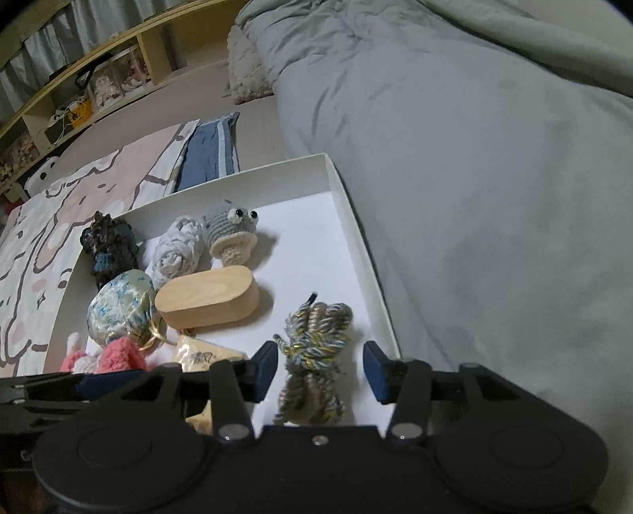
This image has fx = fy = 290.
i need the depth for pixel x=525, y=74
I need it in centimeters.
18.8 cm
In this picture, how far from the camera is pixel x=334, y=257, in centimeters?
26.6 cm
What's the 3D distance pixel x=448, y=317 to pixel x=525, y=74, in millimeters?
267 mm
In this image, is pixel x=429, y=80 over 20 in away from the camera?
no
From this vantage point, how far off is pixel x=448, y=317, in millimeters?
127 mm
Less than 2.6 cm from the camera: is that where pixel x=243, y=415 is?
no
